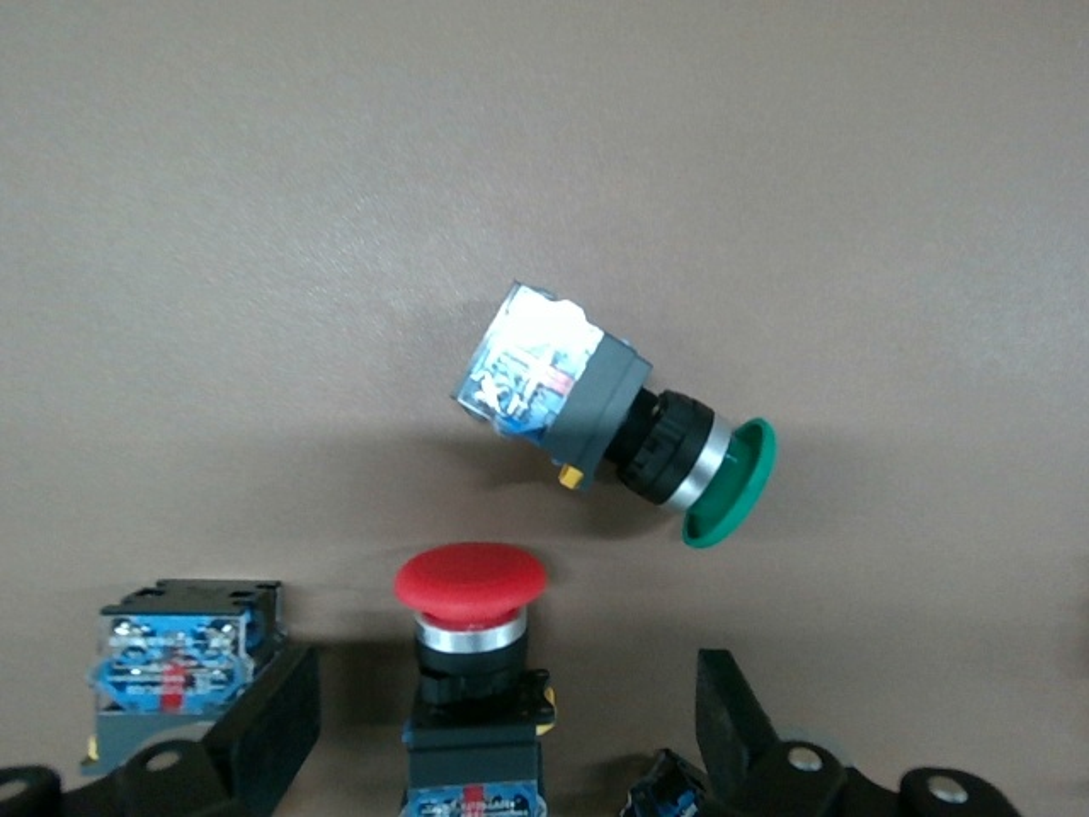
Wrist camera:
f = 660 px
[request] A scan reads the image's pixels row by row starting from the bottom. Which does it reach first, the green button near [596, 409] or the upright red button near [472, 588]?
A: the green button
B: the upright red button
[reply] B
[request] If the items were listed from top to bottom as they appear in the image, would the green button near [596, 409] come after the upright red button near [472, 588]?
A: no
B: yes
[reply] A
